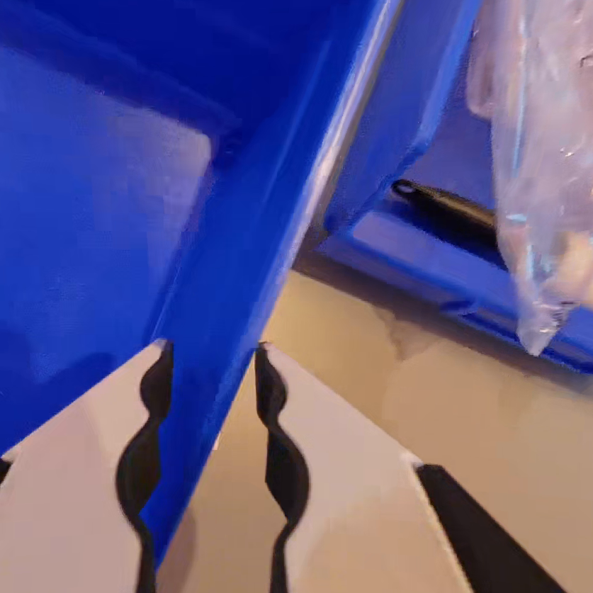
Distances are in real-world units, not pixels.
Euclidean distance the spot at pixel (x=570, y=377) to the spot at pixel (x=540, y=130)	143 millimetres
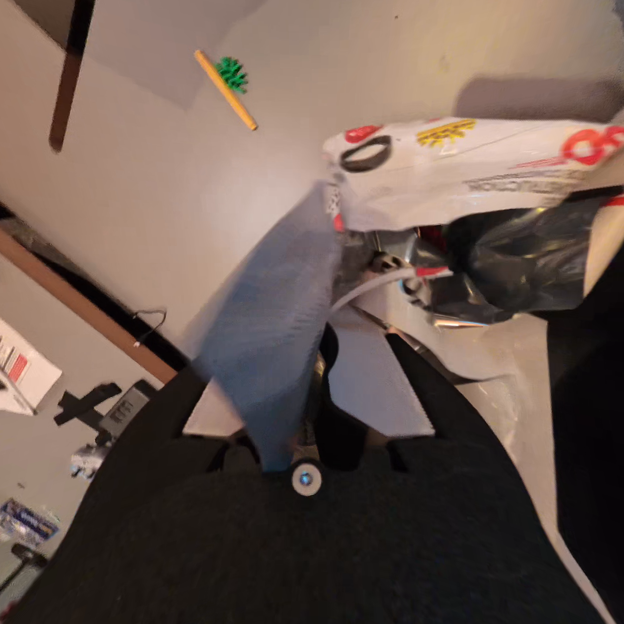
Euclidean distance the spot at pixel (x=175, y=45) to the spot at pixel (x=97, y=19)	92 millimetres
